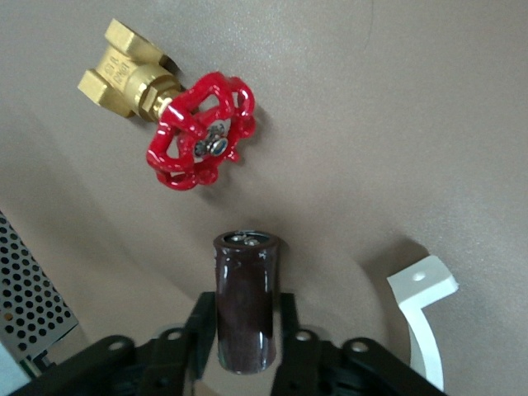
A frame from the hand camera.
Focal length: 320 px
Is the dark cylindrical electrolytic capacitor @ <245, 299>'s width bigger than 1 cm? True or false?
True
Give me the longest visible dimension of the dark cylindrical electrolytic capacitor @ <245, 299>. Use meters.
Roughly 0.065 m
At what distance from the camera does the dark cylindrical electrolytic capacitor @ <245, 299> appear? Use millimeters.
Roughly 139 mm
